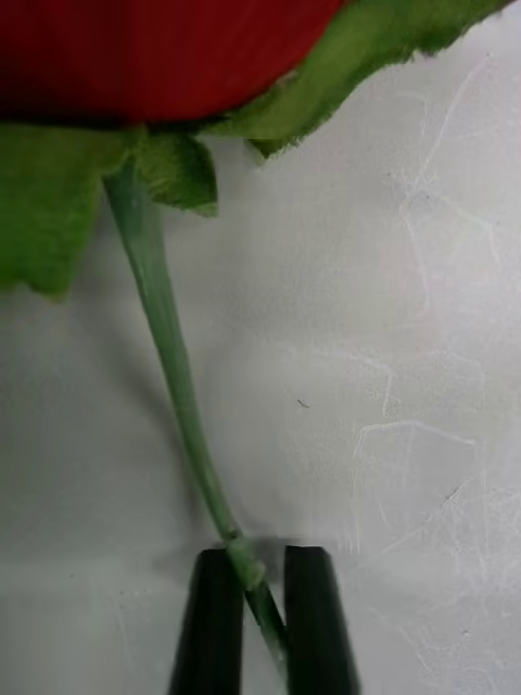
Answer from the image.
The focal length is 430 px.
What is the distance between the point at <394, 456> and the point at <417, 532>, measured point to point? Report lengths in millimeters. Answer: 22
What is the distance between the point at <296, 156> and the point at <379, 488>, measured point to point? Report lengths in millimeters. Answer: 76
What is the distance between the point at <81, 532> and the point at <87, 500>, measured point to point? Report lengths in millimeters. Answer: 9
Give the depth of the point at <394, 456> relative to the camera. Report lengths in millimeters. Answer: 99
